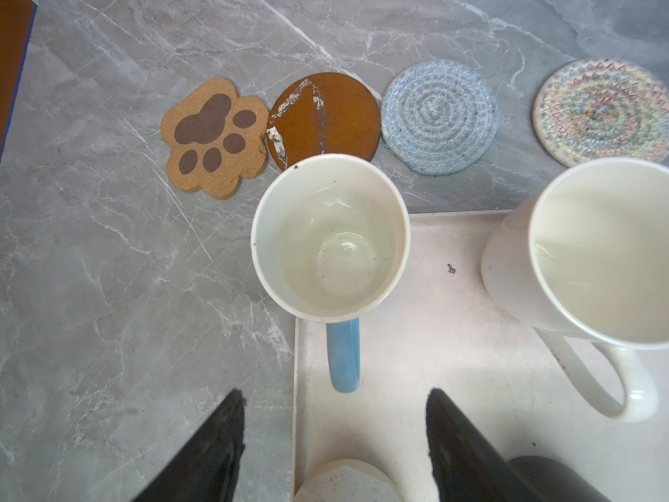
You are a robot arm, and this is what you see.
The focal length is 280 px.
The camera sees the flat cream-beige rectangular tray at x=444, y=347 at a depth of 22.2 centimetres.
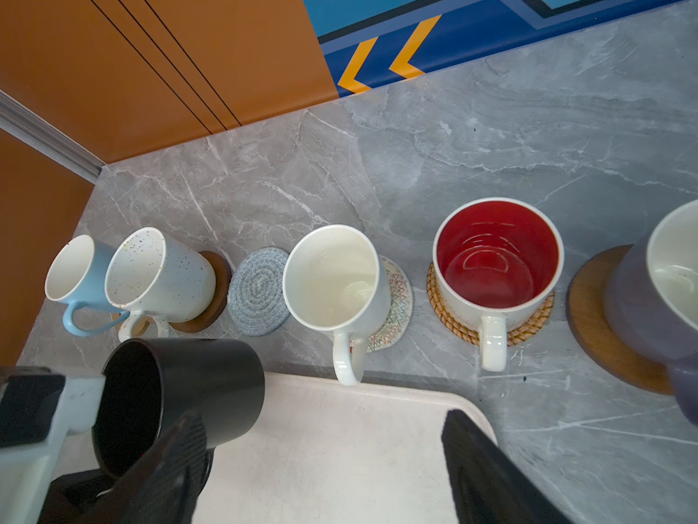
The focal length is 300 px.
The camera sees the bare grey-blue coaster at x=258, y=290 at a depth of 38.2 centimetres.
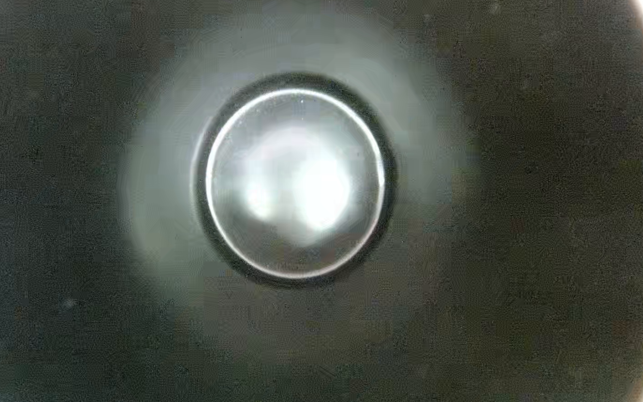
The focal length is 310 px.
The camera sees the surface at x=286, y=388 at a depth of 7.7 centimetres.
